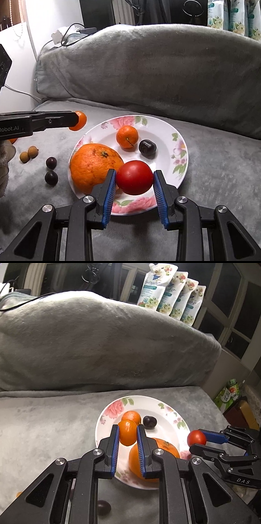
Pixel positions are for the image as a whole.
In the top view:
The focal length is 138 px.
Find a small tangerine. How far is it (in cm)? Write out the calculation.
Location: (127, 136)
Edges: (122, 148), (131, 126)
Apparent size = √((131 - 122)² + (148 - 126)²) = 24 px
Actual size ≈ 4.0 cm
Distance = focal length × actual size / apparent size = 138 × 4.0 / 24 = 23.0 cm
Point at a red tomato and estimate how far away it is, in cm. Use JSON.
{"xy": [134, 180], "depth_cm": 10.4}
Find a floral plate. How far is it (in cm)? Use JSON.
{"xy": [180, 152], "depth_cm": 18.5}
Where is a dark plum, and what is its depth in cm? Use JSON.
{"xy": [147, 148], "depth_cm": 20.6}
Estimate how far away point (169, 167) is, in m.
0.182
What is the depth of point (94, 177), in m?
0.137
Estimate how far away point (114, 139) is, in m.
0.247
